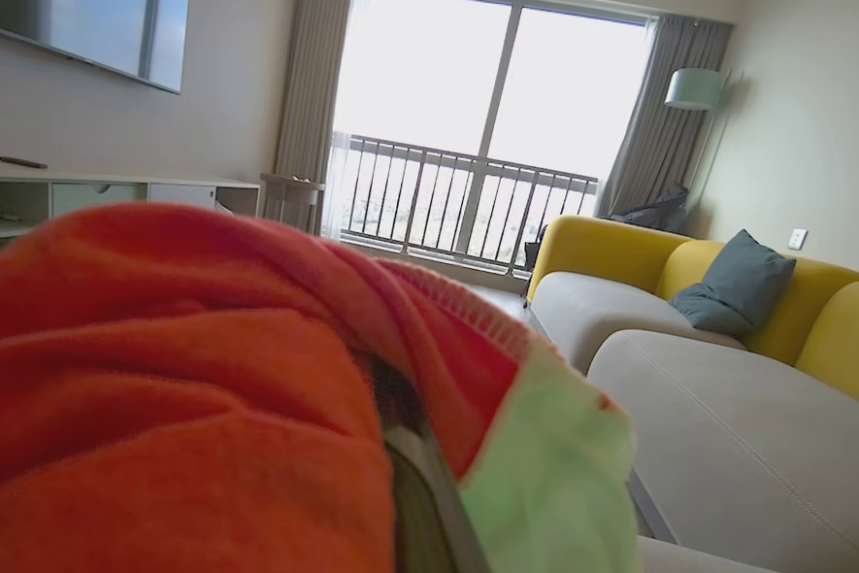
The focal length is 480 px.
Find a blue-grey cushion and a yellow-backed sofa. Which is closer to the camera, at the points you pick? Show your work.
Blue-grey cushion: pixel (734, 295), depth ≈ 154.6 cm
Yellow-backed sofa: pixel (599, 241), depth ≈ 250.1 cm
Compare the depths: 154.6 < 250.1
Closer to the camera: blue-grey cushion
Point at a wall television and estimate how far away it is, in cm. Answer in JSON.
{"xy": [55, 8], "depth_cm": 159.2}
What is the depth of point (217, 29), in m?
2.616
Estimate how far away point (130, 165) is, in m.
2.189
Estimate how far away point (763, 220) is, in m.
2.203
